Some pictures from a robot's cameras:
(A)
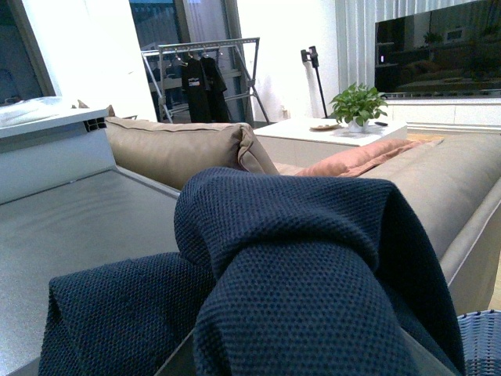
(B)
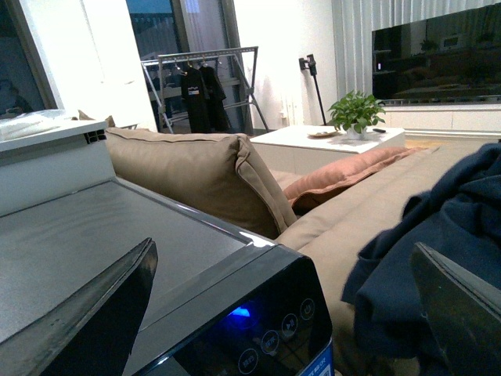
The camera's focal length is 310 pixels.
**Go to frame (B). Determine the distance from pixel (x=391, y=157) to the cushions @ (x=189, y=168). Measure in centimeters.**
70 cm.

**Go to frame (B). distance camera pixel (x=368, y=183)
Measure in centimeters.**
78 cm.

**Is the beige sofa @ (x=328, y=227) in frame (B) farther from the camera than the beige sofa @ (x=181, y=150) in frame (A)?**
No.

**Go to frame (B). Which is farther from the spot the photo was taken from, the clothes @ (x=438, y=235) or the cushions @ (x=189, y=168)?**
The cushions.

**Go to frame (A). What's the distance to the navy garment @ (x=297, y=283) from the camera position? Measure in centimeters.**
6 cm.

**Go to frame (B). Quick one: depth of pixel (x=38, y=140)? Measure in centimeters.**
56 cm.

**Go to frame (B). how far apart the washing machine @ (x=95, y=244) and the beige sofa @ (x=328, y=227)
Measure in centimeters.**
40 cm.

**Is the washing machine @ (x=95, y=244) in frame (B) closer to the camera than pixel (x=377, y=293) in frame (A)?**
No.

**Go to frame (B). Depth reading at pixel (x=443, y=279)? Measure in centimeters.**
8 cm.

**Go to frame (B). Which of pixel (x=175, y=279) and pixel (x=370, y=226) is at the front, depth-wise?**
Pixel (x=175, y=279).

